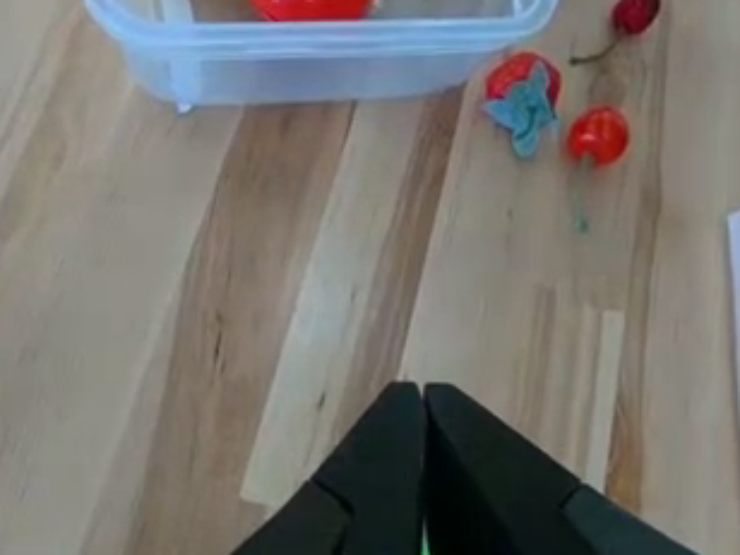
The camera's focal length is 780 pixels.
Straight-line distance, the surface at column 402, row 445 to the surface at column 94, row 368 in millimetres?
206 millimeters
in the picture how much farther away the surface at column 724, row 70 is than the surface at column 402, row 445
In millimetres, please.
301 millimeters
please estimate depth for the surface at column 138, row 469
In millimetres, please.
256 millimeters
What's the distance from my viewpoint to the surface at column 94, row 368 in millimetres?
264 millimeters
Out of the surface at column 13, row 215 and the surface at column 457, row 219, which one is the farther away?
the surface at column 457, row 219
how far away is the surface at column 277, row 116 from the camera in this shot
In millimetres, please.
317 millimeters
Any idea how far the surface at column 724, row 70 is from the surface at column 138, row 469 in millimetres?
328 millimeters
